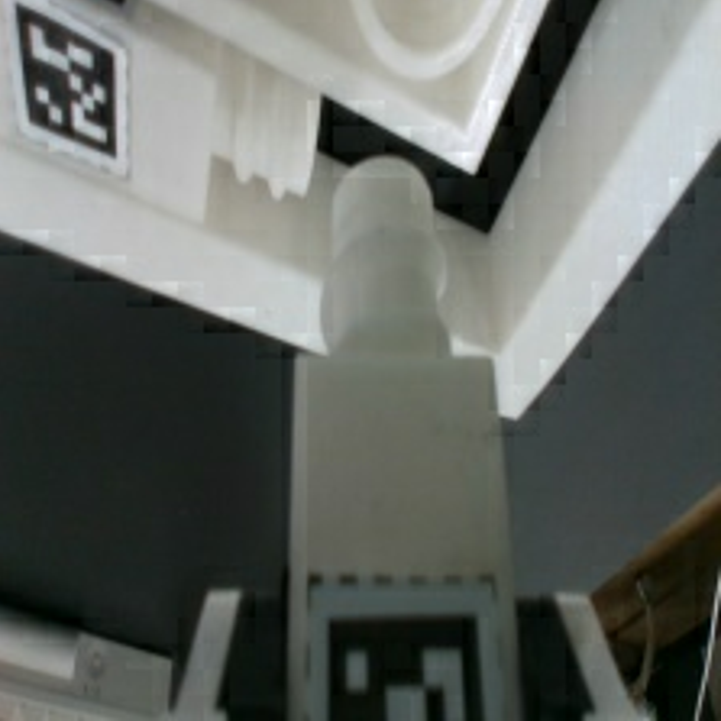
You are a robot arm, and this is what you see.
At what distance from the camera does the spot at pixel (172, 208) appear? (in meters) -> 0.136 meters
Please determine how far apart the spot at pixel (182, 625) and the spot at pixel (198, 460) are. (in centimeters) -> 15.4 centimeters
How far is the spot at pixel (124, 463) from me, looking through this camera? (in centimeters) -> 26.3 centimeters
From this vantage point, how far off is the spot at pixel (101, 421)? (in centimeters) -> 24.3 centimeters
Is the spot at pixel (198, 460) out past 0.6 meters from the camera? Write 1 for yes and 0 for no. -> 0
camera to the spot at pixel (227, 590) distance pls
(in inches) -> 13.6 inches
